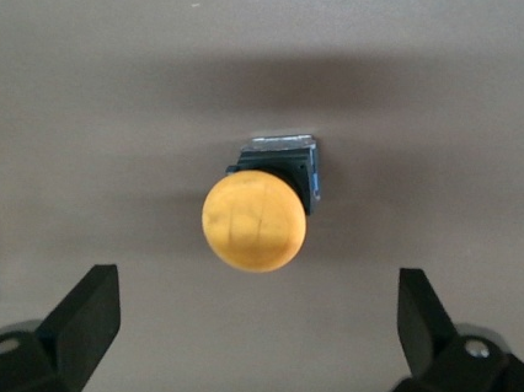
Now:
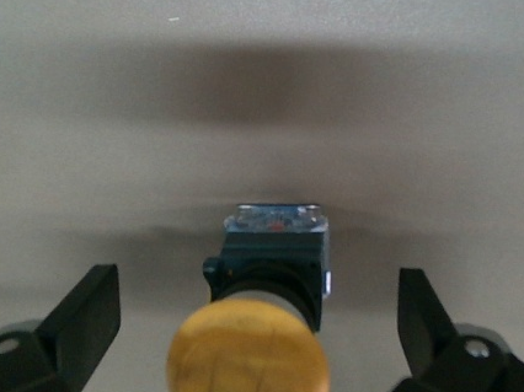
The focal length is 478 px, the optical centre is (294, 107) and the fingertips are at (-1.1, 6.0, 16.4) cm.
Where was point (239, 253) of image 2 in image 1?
[250, 162]
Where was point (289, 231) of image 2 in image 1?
[286, 149]
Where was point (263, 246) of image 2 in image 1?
[267, 157]
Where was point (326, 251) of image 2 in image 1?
[313, 159]
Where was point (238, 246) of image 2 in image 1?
[249, 158]
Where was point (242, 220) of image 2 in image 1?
[254, 146]
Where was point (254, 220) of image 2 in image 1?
[262, 146]
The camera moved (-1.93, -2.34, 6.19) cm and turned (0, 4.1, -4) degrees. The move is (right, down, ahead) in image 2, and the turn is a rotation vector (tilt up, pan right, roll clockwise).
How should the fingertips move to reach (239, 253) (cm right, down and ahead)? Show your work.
In image 1: (250, 162)
Lens distortion: small
Corrected for the turn = (250, 162) rotated by (0, -4.1, 4) degrees = (211, 158)
Parallax in y = 158 - 253 = -95 px
Pixels from centre = 158 - 107 = 51 px
Depth = (focal length × move down - pixels from centre × move ahead) / parallax = (478 × (-2.34) - 51 × 6.19) / (-95) = (-1118.52 - 315.69) / (-95) = -1434.21 / (-95) = 15.1 cm
Right of the camera = (x - centre x) × depth / focal length = (239 - 294) × 15.1 / 478 = -1.7 cm
Down from the camera = (y - centre y) × depth / focal length = (253 - 107) × 15.1 / 478 = 4.6 cm
Offset = (right, down, depth) - fingertips = (-1.7, 4.6, 15.1) - (-1.1, 6.0, 16.4) = (-0.6, -1.4, -1.3) cm
Is that point where the fingertips would close? maybe
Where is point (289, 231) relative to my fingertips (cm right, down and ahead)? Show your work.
In image 1: (286, 149)
Lens distortion: small
Corrected for the turn = (286, 149) rotated by (0, -4.1, 4) degrees = (249, 147)
Parallax in y = 147 - 231 = -84 px
Pixels from centre = 147 - 107 = 40 px
Depth = (focal length × move down - pixels from centre × move ahead) / parallax = (478 × (-2.34) - 40 × 6.19) / (-84) = (-1118.52 - 247.6) / (-84) = -1366.12 / (-84) = 16.3 cm
Right of the camera = (x - centre x) × depth / focal length = (289 - 294) × 16.3 / 478 = -0.2 cm
Down from the camera = (y - centre y) × depth / focal length = (231 - 107) × 16.3 / 478 = 4.2 cm
Offset = (right, down, depth) - fingertips = (-0.2, 4.2, 16.3) - (-1.1, 6.0, 16.4) = (0.9, -1.8, -0.1) cm
Is that point where the fingertips would close? maybe
